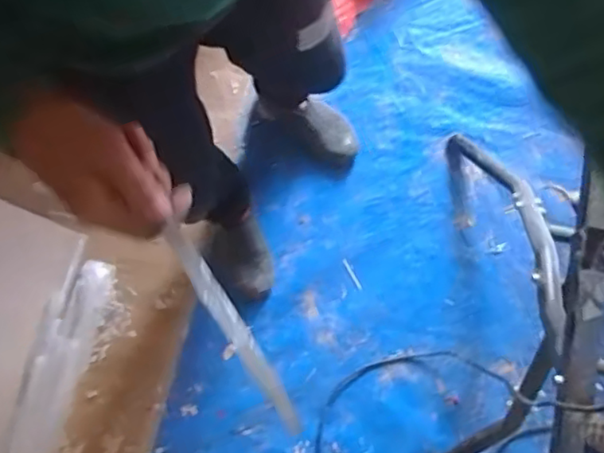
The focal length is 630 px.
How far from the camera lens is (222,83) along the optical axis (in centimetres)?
141.4

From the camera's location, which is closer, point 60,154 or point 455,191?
point 60,154

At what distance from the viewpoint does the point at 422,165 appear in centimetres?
137.6

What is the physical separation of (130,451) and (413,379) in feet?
1.963

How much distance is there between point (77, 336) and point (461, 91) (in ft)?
3.278

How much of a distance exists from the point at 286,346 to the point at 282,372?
0.173 feet

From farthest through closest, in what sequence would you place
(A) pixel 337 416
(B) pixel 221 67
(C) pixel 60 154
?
(B) pixel 221 67 → (A) pixel 337 416 → (C) pixel 60 154

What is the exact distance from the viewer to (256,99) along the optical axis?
141.5 centimetres

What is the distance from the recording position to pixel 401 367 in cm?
128.8

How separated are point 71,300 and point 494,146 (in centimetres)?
97.3

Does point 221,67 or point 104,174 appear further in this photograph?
point 221,67

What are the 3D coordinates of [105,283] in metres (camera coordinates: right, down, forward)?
(-0.421, 0.123, 1.349)

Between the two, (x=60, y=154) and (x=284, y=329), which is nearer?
(x=60, y=154)

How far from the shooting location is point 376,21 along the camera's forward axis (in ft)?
4.839

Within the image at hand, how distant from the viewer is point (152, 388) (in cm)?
132.4

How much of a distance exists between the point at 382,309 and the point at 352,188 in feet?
0.888

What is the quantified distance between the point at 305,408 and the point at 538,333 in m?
0.497

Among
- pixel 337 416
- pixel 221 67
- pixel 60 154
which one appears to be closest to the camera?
pixel 60 154

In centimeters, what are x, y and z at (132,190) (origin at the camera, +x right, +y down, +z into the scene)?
(-11.4, -2.4, 42.4)

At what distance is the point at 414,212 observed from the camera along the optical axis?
1369mm

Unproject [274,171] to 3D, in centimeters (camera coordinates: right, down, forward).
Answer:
(-6.0, -12.2, 139.8)

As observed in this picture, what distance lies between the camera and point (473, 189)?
1362mm

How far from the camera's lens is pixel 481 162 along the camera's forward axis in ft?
4.222
